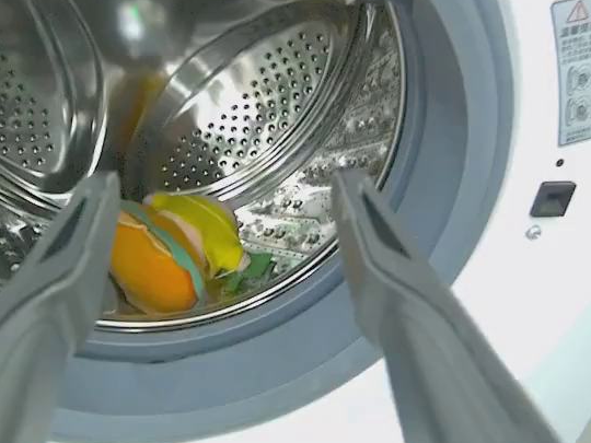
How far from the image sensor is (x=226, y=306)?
407 mm

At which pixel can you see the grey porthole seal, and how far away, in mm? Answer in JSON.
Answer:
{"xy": [473, 103], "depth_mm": 263}

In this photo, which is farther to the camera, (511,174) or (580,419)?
(580,419)

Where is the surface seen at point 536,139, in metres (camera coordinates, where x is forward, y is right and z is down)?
(0.290, 0.125, -0.044)

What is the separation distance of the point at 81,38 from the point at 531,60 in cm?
45.2

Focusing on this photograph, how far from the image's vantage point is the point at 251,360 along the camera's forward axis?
1.180 feet

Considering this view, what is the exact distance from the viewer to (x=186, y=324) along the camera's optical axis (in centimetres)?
39.8

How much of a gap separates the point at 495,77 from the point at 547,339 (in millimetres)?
181

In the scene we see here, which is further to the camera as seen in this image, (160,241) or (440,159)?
(160,241)

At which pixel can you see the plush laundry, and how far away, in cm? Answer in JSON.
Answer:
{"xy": [166, 258], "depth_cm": 50.8}

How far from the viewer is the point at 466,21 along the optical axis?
0.23 meters

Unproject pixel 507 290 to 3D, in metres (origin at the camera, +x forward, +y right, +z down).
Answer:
(0.346, 0.126, 0.041)

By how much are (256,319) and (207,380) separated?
5.6cm

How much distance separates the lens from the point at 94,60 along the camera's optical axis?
1.798 feet

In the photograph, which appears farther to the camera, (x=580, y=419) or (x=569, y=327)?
(x=580, y=419)

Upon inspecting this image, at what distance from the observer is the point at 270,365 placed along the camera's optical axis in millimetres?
351

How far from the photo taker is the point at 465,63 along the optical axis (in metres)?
0.25

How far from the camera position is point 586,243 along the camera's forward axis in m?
0.33

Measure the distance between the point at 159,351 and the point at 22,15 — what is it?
14.86 inches
